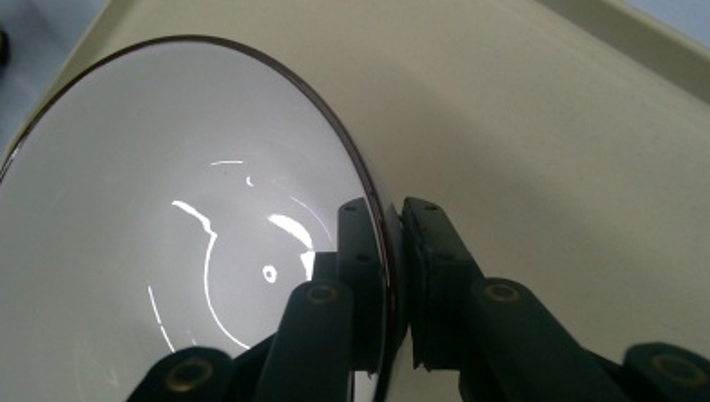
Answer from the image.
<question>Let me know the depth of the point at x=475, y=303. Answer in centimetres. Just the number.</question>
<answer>6.6</answer>
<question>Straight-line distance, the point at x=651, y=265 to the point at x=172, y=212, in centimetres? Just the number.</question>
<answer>16.2</answer>
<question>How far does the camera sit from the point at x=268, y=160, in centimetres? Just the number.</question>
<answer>11.5</answer>
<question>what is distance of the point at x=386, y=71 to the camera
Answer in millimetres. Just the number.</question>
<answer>178</answer>
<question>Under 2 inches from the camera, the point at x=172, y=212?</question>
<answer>No</answer>
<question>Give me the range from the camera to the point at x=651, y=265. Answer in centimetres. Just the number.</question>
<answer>13.5</answer>
